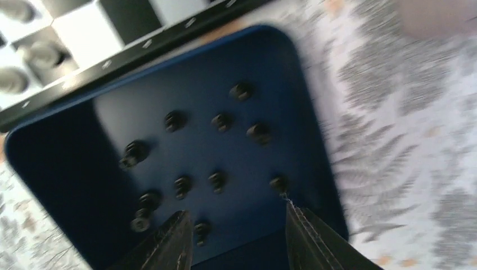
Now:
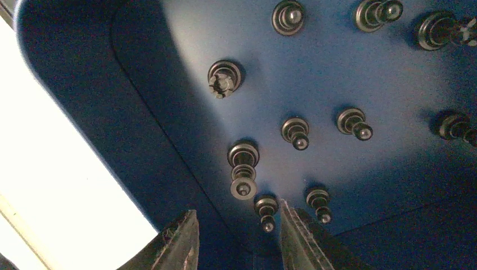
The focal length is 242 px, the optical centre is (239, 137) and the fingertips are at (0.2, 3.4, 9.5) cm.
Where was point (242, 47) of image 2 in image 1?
[147, 134]
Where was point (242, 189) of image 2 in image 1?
[139, 225]
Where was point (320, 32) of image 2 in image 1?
[195, 129]
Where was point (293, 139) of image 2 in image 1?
[177, 192]
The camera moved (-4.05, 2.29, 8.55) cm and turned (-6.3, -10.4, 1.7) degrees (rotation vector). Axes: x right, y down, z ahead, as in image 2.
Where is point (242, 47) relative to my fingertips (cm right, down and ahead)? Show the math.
Match in image 1: (147, 134)
Lens distortion: small
With the camera's turn undone = (147, 134) rotated by (6.3, 10.4, -1.7) degrees = (194, 110)
Shift in y = 110 - 47 = 63 px
Pixels from centre = 110 - 137 = -27 px
Depth = (focal length × move down - pixels from centre × move ahead) / shift = (242 × 2.29 - (-27) × 8.55) / 63 = (554.18 - (-230.85)) / 63 = 785.03 / 63 = 12.5 cm
Right of the camera = (x - centre x) × depth / focal length = (242 - 239) × 12.5 / 242 = 0.2 cm
Down from the camera = (y - centre y) × depth / focal length = (47 - 137) × 12.5 / 242 = -4.6 cm
From the fingertips = (right, down, depth) - fingertips = (0.2, -4.6, 12.5) - (0.2, 3.4, 9.5) = (0.0, -8.0, 3.0) cm
Between the fingers? no
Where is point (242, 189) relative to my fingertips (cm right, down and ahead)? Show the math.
Match in image 1: (139, 225)
Lens distortion: small
With the camera's turn undone = (139, 225) rotated by (6.3, 10.4, -1.7) degrees = (192, 194)
Shift in x = 192 - 242 = -50 px
Pixels from centre = 192 - 239 = -47 px
Depth = (focal length × move right - pixels from centre × move ahead) / shift = (242 × (-4.05) - (-47) × 8.55) / (-50) = (-980.1 - (-401.85)) / (-50) = -578.25 / (-50) = 11.6 cm
Right of the camera = (x - centre x) × depth / focal length = (242 - 239) × 11.6 / 242 = 0.1 cm
Down from the camera = (y - centre y) × depth / focal length = (189 - 137) × 11.6 / 242 = 2.5 cm
From the fingertips = (right, down, depth) - fingertips = (0.1, 2.5, 11.6) - (0.2, 3.4, 9.5) = (-0.1, -0.9, 2.1) cm
Between the fingers? no
